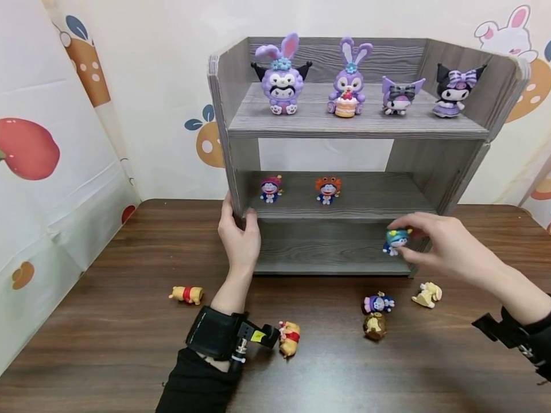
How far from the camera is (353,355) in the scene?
1.286 ft

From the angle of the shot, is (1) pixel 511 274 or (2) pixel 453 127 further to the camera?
(2) pixel 453 127

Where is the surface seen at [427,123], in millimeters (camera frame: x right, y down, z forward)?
(185, -112, 315)

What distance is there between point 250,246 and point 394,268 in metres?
0.305

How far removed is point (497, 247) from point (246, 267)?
0.538m

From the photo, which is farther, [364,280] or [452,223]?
[364,280]

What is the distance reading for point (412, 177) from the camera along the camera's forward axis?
0.479m

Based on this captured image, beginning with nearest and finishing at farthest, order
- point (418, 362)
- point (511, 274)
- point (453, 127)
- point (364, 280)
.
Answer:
point (511, 274)
point (453, 127)
point (418, 362)
point (364, 280)

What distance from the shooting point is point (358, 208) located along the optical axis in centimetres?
41.3

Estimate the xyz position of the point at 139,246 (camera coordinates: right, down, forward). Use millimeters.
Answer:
(-292, 95, 591)

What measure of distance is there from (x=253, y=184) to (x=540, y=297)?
0.403 meters

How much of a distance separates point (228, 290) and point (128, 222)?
42.7 cm

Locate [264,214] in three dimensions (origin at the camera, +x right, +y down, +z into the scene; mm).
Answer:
(-17, 13, 405)

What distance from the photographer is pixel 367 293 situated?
1.576 feet

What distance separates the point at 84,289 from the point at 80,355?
0.141 metres

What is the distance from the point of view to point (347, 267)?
20.04 inches

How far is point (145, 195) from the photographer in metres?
0.718

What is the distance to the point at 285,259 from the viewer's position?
20.44 inches

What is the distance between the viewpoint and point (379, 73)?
47.8 centimetres

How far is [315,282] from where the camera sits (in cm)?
50.4

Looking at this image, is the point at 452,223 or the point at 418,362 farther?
the point at 418,362

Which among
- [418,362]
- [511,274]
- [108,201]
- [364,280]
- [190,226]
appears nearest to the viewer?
[511,274]

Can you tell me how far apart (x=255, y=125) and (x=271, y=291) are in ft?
1.068
